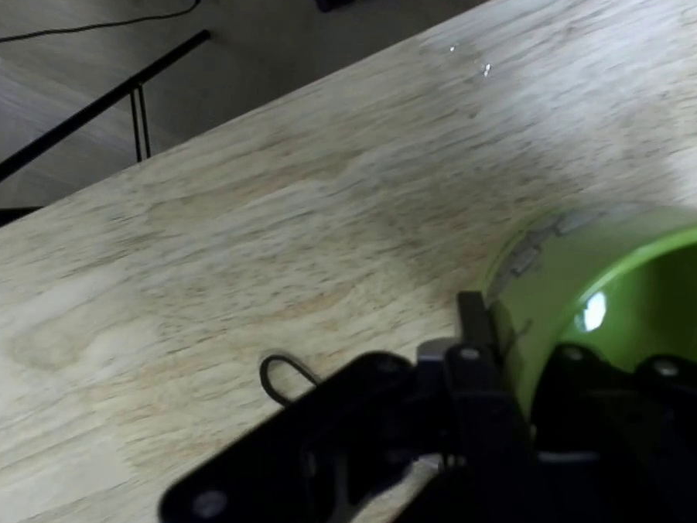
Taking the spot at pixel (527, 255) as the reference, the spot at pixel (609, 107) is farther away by 2.7in.
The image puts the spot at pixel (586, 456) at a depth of 3.7in.
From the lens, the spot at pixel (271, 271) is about 10.5in away.
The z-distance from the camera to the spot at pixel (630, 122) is 9.0in.
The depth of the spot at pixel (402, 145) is 9.7in.
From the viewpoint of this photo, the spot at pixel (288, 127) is 10.1in away.
